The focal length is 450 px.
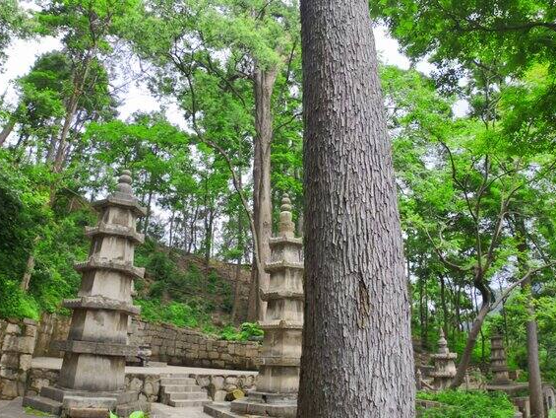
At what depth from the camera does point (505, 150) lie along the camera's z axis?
7.41 m

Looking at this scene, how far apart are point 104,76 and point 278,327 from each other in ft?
44.4

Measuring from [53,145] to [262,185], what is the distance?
33.8 ft

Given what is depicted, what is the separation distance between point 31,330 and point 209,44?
32.1ft

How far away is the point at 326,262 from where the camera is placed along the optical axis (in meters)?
2.82

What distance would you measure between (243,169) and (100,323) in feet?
51.3

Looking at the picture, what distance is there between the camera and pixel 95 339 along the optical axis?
7.04m

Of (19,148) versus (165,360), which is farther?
(165,360)

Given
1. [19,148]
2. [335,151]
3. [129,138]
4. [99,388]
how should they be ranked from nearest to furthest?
[335,151] → [99,388] → [19,148] → [129,138]

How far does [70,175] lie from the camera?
1385cm

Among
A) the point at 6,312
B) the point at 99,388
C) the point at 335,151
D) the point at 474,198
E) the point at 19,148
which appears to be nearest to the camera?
the point at 335,151

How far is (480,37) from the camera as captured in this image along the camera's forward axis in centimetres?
599

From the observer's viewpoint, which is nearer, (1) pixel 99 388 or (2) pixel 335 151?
(2) pixel 335 151

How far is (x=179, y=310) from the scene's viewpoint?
19927 mm

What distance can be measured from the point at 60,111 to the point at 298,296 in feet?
35.8

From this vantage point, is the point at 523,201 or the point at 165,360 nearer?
the point at 523,201

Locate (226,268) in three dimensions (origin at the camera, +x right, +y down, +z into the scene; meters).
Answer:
(-3.50, 4.08, 30.72)

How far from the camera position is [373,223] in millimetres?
2896

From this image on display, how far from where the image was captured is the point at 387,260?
112 inches

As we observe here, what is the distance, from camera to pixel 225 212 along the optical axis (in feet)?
90.9

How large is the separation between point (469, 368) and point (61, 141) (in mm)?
22815

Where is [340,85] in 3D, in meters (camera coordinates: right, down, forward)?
(0.45, -0.89, 3.22)

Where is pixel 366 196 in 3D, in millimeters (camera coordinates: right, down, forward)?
(584, -81, 2952)
